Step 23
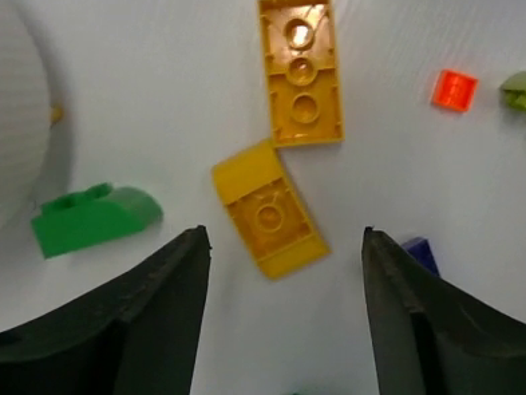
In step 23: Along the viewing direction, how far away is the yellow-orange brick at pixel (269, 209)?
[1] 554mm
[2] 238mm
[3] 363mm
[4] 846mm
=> 2
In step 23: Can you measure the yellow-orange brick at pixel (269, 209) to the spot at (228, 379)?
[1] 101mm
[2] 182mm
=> 1
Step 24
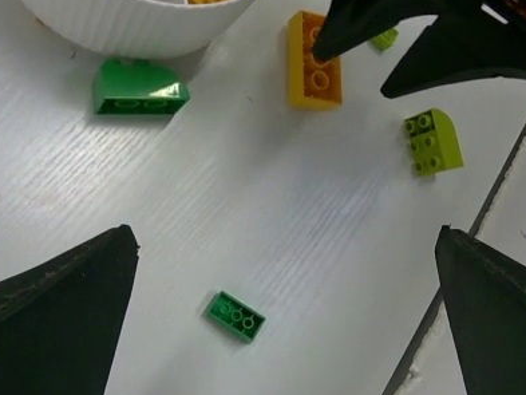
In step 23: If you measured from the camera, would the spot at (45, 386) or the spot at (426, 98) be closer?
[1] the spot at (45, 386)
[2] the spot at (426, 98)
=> 1
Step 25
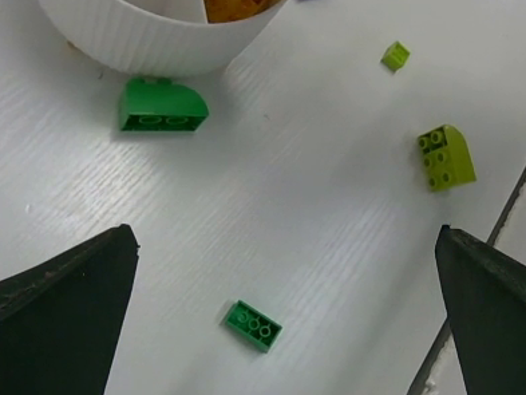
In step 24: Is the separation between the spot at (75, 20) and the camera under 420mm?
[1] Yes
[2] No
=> 1
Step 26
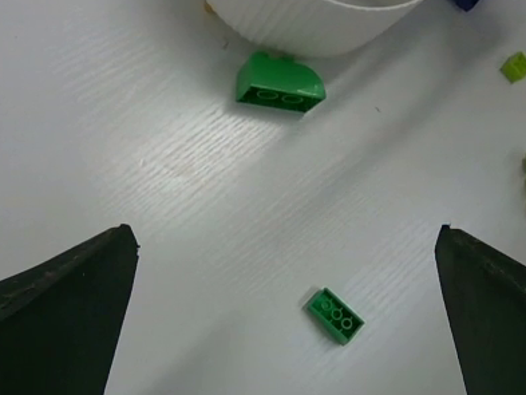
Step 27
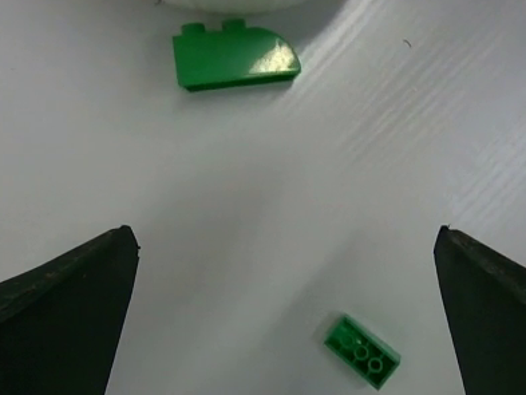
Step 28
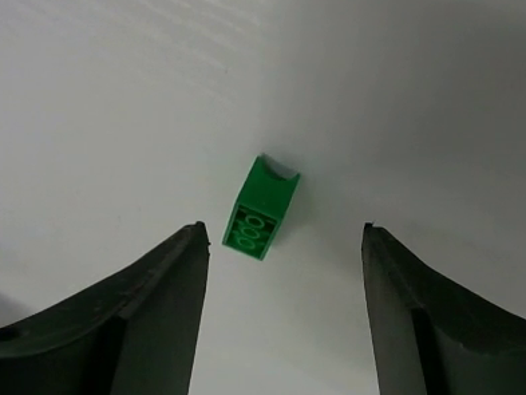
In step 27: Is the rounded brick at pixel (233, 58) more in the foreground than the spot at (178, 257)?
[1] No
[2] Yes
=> 2
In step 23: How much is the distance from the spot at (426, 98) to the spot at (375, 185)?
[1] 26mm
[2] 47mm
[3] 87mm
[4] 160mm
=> 2
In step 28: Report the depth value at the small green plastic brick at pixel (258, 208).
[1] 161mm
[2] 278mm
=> 1
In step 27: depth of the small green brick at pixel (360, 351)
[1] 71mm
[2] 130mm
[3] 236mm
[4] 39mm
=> 3
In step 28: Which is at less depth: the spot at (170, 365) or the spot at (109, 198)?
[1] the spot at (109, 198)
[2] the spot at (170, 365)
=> 2
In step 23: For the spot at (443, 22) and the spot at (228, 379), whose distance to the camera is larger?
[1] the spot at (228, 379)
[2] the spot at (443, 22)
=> 1
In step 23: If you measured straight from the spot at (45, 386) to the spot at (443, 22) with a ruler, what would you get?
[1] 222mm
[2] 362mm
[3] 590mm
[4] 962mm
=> 1
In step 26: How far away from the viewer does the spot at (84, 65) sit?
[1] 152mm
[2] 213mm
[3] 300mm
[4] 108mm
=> 3
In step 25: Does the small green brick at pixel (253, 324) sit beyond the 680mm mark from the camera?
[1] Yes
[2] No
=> 2
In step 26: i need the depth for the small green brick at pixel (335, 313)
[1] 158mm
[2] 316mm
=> 2
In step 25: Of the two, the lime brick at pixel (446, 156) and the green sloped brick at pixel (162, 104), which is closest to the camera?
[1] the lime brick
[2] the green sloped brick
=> 2
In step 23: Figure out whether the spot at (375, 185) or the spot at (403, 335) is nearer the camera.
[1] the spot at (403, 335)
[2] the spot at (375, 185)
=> 1
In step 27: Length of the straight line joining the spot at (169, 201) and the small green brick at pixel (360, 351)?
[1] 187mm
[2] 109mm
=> 2
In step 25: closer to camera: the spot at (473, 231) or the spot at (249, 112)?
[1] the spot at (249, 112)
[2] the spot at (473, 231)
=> 1
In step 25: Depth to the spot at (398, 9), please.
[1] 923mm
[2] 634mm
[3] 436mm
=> 3
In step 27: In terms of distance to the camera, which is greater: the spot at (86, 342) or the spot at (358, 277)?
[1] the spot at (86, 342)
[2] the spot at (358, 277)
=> 2
